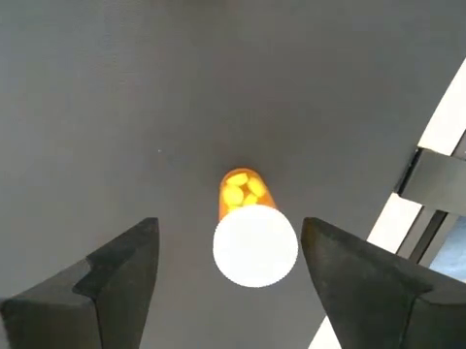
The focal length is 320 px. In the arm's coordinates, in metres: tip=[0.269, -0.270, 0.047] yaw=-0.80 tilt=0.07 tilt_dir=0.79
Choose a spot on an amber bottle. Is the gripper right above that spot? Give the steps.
Amber bottle: at (250, 233)
Spot straight below the gripper: (228, 232)
Error right in the picture: about 0.006 m
Error up in the picture: about 0.007 m
Picture right, in the arm's axes = (cos(yaw), sin(yaw)) = (cos(-0.80), sin(-0.80)) = (0.697, -0.717)
Picture up, in the arm's axes = (-sin(yaw), cos(yaw)) = (0.717, 0.697)
Move = error right * picture right + error up * picture up = 0.006 * (0.697, -0.717) + 0.007 * (0.717, 0.697) = (0.009, 0.001) m
Target = tip + move = (0.269, -0.270) + (0.009, 0.001) = (0.278, -0.269) m
Distance to move = sqrt(0.009^2 + 0.001^2) = 0.009 m
Lined up (within 0.02 m)? 0.009 < 0.02, so yes
